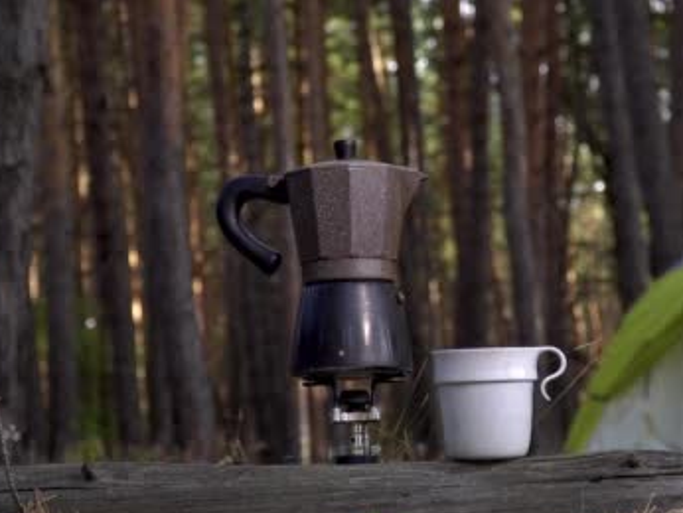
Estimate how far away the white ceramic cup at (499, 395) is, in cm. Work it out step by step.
Endpoints: (431, 369), (566, 369)
Actual size ≈ 27.9 cm
Size in the image = 566 - 431 = 135 px
Focal length ≈ 1380 px
Depth = focal length * actual size / size in the image = 1380 * 27.9 / 135 = 285.2 cm
